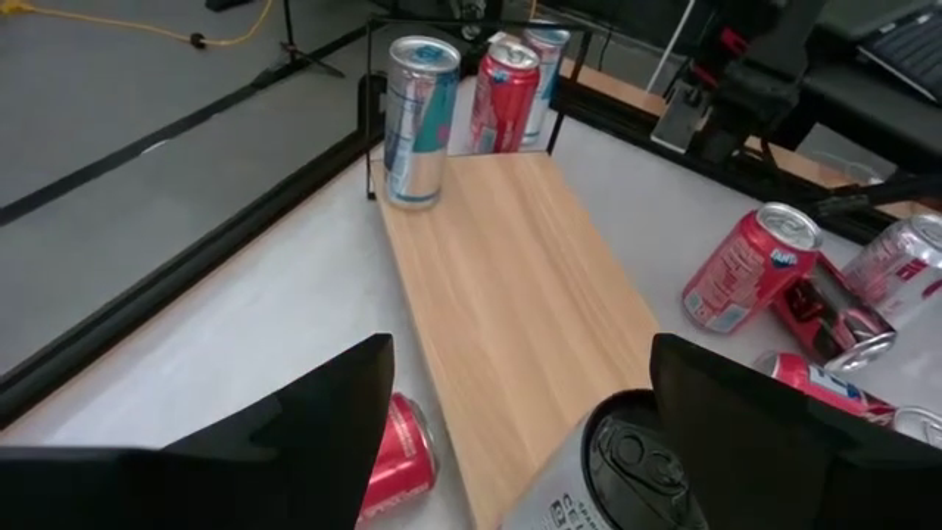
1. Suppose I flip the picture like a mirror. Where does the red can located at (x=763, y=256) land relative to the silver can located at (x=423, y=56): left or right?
left
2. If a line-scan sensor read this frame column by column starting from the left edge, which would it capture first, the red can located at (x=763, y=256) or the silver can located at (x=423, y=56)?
the silver can
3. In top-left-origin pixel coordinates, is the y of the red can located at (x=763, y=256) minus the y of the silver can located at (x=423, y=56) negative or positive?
positive
